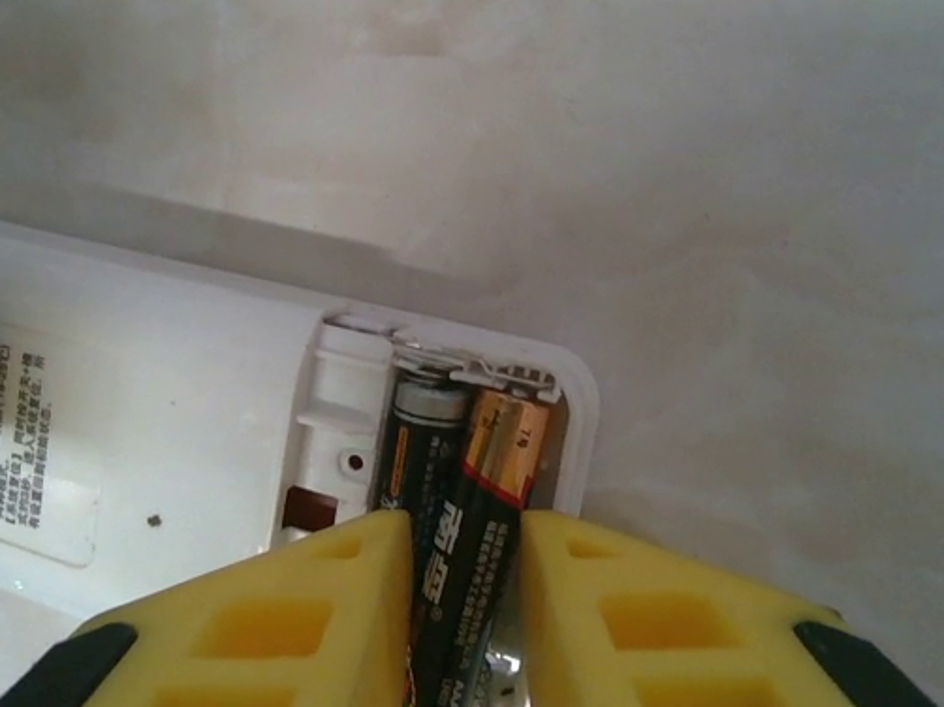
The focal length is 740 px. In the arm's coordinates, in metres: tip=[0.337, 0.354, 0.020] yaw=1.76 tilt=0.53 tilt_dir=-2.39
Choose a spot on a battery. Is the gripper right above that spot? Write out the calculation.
Battery: pixel (476, 531)
Going straight down, the gripper lands at: (467, 546)
Gap right in the image ~ 0.002 m
Gap up in the image ~ 0.003 m
Image right, in the arm's axes = (cos(yaw), sin(yaw)) = (cos(1.76), sin(1.76)) = (-0.188, 0.982)
Image up, in the arm's axes = (-sin(yaw), cos(yaw)) = (-0.982, -0.188)
Move = gap right * image right + gap up * image up = 0.002 * (-0.188, 0.982) + 0.003 * (-0.982, -0.188) = (-0.003, 0.001) m
Goal = tip + move = (0.337, 0.354) + (-0.003, 0.001) = (0.334, 0.355) m
Distance to move = sqrt((-0.003)**2 + 0.001**2) = 0.003 m
Lined up (within 0.02 m)? 0.003 < 0.02, so yes
